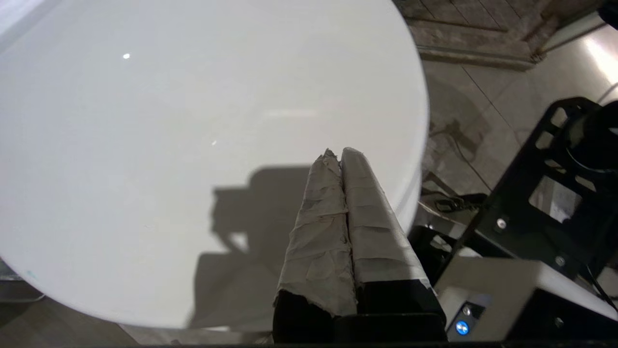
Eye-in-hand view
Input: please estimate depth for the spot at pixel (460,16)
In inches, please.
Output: 36.0
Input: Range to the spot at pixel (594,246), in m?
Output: 0.445
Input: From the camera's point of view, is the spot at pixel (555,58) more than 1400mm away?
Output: nope
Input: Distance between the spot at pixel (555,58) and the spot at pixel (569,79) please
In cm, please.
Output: 8.2
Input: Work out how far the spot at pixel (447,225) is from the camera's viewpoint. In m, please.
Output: 0.659
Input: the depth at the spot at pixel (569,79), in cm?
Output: 102.9
